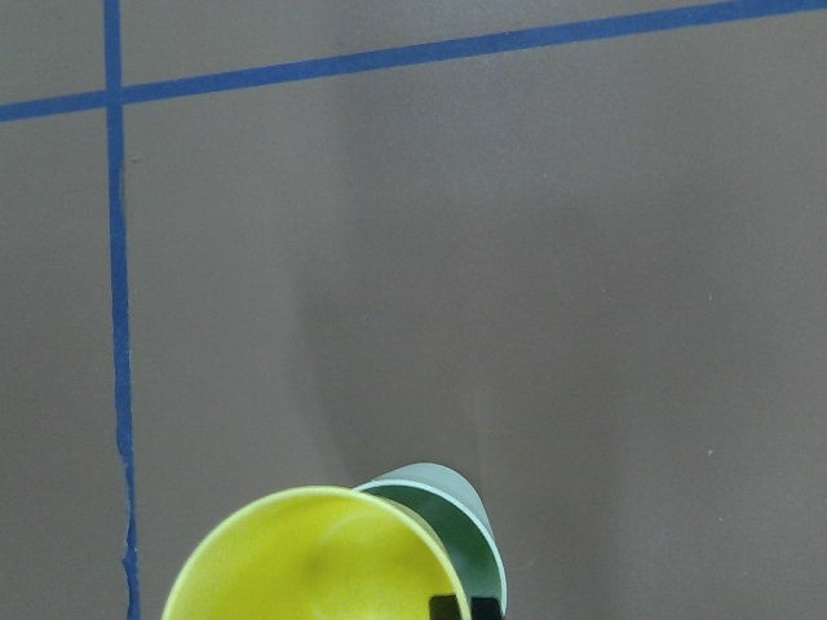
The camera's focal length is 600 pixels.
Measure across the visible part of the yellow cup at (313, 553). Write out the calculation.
Physical size ≈ 7.3 cm
Edge pixels: (193, 553), (446, 553)
Size in the image = 446 - 193 = 253 px
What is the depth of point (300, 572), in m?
0.212
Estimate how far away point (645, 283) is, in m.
0.297
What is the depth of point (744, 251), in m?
0.292
